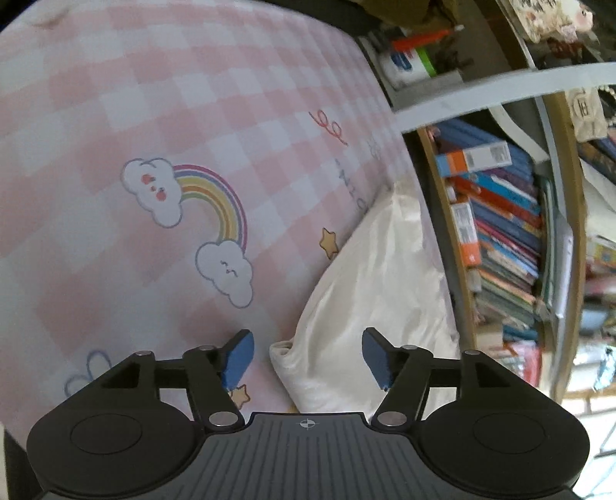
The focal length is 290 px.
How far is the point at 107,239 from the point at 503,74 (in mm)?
571

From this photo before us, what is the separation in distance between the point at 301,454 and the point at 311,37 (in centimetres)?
37.6

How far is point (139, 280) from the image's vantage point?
0.366ft

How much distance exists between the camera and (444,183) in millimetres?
491

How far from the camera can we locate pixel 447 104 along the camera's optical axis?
0.392 metres

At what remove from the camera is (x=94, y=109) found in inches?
3.69

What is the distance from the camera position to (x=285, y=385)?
16.7cm

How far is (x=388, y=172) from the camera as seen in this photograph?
360 millimetres

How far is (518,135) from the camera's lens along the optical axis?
382 mm

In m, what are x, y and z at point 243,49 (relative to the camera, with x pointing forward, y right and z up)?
(0.177, -0.052, 0.169)

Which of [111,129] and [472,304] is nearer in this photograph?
[111,129]

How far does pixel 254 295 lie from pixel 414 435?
126mm

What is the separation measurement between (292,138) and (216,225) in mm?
105

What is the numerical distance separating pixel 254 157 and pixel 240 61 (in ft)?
0.283

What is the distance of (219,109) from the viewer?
15.7cm

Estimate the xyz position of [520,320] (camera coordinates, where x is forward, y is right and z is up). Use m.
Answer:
(0.577, 0.552, -0.161)

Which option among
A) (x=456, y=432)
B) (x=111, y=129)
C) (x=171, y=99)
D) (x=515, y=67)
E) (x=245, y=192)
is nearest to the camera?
(x=456, y=432)

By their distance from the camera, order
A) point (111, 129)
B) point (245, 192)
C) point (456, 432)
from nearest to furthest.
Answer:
point (456, 432)
point (111, 129)
point (245, 192)

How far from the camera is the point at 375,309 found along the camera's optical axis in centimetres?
27.0

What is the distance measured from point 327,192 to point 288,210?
55mm

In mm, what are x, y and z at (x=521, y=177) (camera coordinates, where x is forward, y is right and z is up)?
(447, 439, 168)

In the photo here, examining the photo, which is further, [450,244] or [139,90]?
[450,244]

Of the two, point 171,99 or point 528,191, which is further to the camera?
point 528,191
